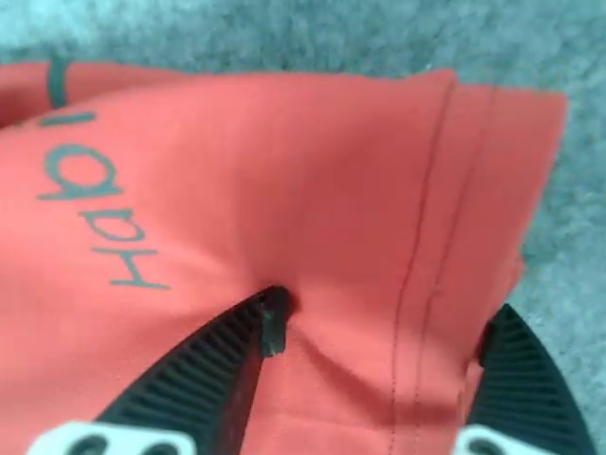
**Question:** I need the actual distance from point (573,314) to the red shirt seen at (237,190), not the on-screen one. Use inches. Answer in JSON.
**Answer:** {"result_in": 4.1}

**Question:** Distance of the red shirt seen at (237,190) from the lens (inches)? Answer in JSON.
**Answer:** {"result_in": 4.2}

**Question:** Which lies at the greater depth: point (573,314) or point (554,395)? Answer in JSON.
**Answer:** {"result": "point (573,314)"}

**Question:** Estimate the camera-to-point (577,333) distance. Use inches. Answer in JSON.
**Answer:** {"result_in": 5.0}

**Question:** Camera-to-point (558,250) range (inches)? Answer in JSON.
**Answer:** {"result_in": 4.6}

